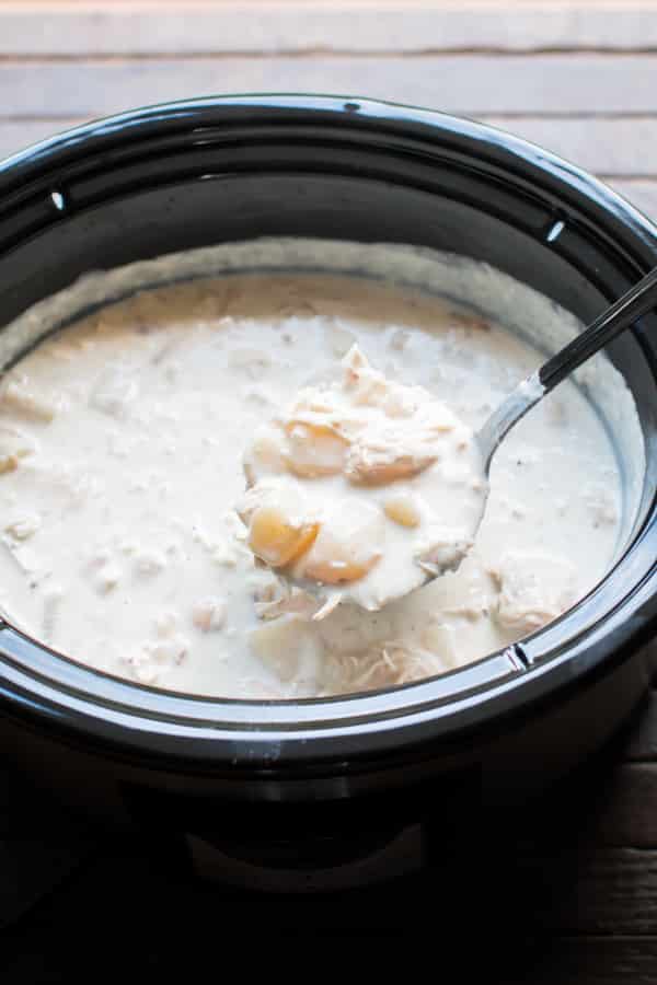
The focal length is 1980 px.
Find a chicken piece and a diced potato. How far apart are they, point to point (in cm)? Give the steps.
Chicken piece: pixel (383, 463), depth ≈ 73.2 cm
Diced potato: pixel (345, 544), depth ≈ 72.1 cm
Offset across the image ≈ 3.3 cm
Depth offset = 73.2 − 72.1 = 1.1 cm
Distance = √(offset across the image² + depth offset²) = √(3.3² + 1.1²) = 3.5 cm
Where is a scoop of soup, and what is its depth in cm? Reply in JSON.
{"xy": [364, 487], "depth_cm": 73.7}
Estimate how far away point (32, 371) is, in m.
0.878
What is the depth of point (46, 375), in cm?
87.7
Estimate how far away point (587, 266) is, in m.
0.798
